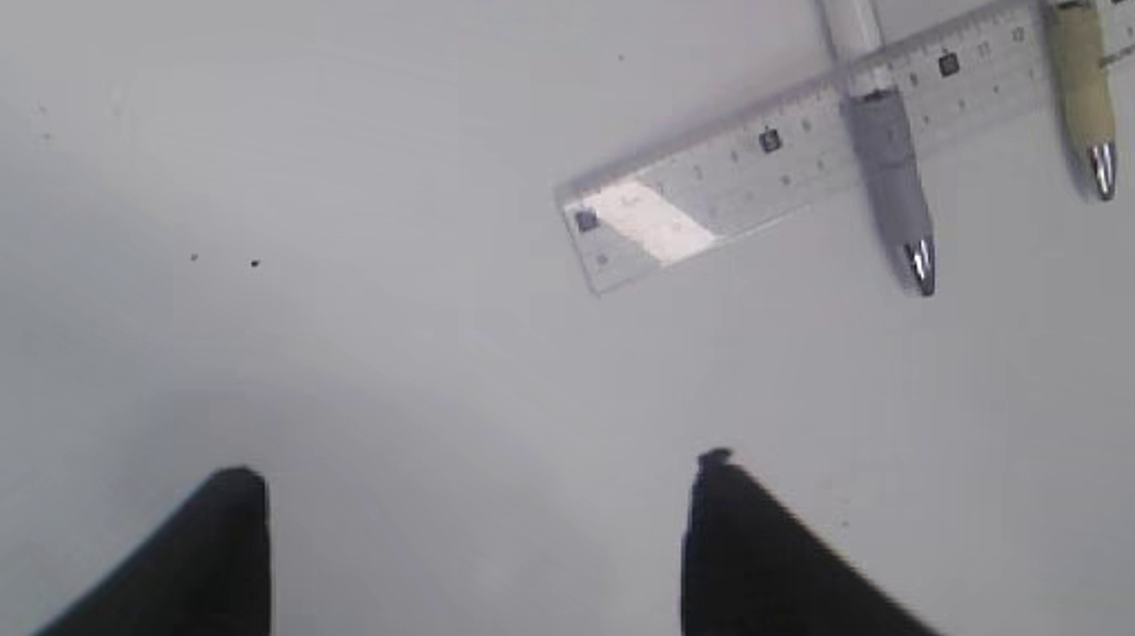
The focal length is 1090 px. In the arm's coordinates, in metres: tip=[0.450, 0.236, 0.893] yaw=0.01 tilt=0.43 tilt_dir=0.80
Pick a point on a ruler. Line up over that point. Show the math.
Ruler: at (728, 170)
Where the gripper would land: (303, 372)
Error right in the picture ≈ 0.098 m
Error up in the picture ≈ 0.044 m
Picture right, in the arm's axes = (cos(yaw), sin(yaw)) = (cos(0.01), sin(0.01)) = (1.000, 0.010)
Picture up, in the arm's axes = (-sin(yaw), cos(yaw)) = (-0.010, 1.000)
Move = error right * picture right + error up * picture up = 0.098 * (1.000, 0.010) + 0.044 * (-0.010, 1.000) = (0.098, 0.045) m
Goal = tip + move = (0.450, 0.236) + (0.098, 0.045) = (0.548, 0.281) m
Distance to move = sqrt(0.098^2 + 0.045^2) = 0.108 m
Lined up to begin with (within 0.02 m)? 0.108 >= 0.02, so no
